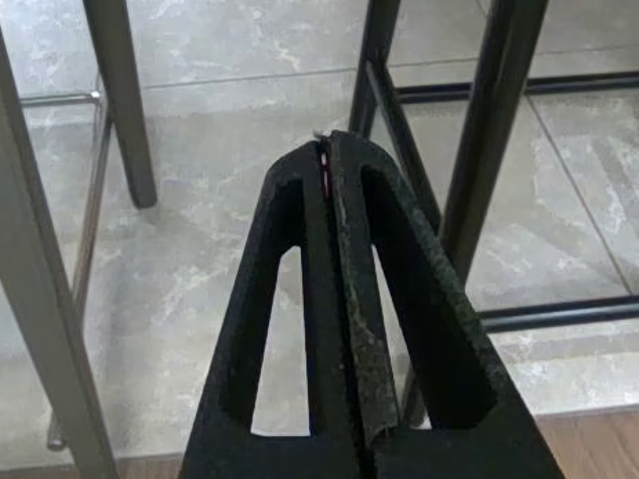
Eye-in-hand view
1. How far off is the surface at (457, 22) from whoever took this picture? No need to be exact. Say it as you would aloud.
One hundred forty centimetres.
2. Say which is more distant from the camera: the surface at (251, 101) or the surface at (101, 257).
The surface at (251, 101).
3. How far is the surface at (561, 268) from where the picture was taken? No need to be exact. Say it as you would aloud.
One hundred four centimetres.
4. is the surface at (173, 40) nearer to camera compared to the surface at (429, 159)
(Y/N)
N.
5. how far away is the surface at (0, 177) from the camera in this shot
No need to be exact. Say it as you would aloud.
Fifty-one centimetres.
